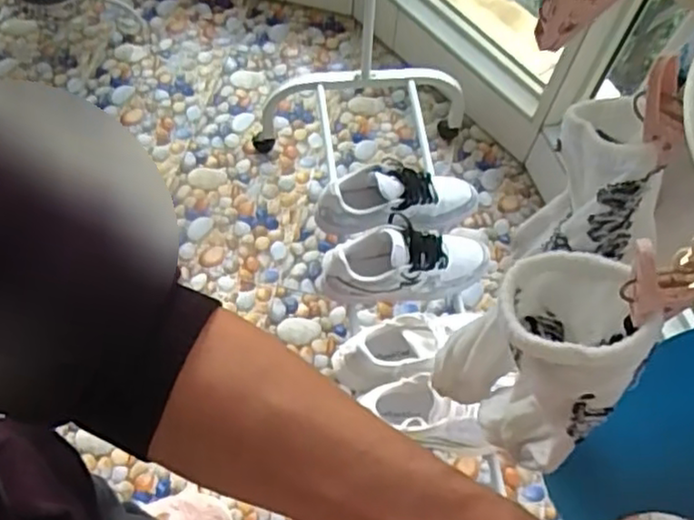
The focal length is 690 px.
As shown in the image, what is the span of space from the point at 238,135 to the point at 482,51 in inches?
22.66

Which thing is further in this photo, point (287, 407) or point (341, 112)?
point (341, 112)

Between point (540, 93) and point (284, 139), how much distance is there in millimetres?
559

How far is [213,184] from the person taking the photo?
1539 millimetres

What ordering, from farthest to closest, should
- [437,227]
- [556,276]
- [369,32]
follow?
[369,32]
[437,227]
[556,276]

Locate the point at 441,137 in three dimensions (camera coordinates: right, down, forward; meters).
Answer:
(0.216, -0.278, 1.571)

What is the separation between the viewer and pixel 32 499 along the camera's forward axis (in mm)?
420

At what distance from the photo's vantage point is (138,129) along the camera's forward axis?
5.299 feet

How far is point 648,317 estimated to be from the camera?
23.7 centimetres

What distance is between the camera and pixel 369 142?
5.125ft

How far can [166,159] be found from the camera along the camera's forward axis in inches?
62.01

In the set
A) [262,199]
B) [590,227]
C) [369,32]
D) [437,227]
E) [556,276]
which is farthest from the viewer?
[369,32]

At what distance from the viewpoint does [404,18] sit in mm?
1598

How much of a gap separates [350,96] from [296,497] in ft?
4.438

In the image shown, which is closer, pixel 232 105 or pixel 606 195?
pixel 606 195

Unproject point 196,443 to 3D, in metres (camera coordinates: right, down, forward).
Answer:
(-0.070, 0.085, 0.322)

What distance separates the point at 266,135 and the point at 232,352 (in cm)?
126.9

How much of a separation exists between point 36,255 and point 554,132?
1.283 m

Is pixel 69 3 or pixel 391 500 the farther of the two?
pixel 69 3

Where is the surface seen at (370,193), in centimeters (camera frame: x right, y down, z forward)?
(4.1, -11.9, 122.7)

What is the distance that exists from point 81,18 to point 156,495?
45.12 inches

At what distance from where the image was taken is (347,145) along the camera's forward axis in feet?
5.135

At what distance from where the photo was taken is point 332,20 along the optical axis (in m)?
1.703
